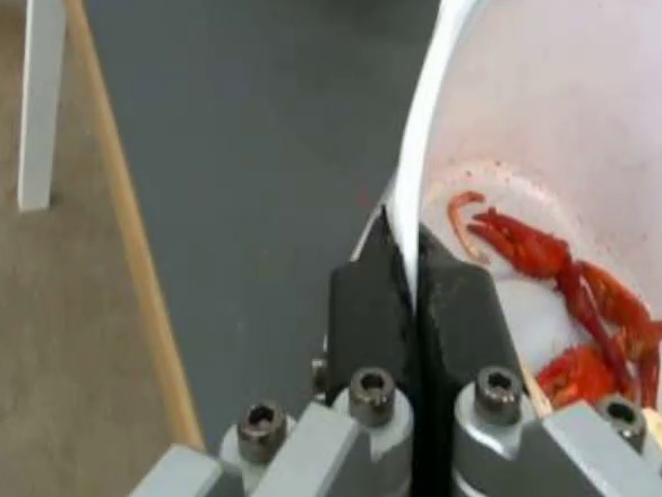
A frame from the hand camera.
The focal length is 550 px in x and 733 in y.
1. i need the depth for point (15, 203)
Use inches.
41.9in
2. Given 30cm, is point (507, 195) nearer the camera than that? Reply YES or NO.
YES
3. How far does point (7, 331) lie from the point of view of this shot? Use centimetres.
96.0cm
